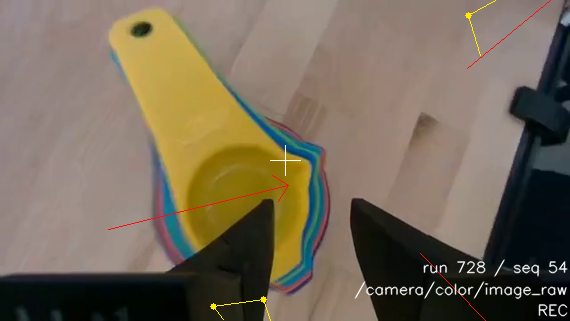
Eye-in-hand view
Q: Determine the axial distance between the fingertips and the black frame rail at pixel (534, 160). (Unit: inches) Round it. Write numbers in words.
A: five inches
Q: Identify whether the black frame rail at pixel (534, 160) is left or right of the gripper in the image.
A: right
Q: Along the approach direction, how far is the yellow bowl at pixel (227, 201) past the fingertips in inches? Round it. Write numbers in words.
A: one inch
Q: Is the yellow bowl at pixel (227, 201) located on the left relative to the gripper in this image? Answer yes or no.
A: yes
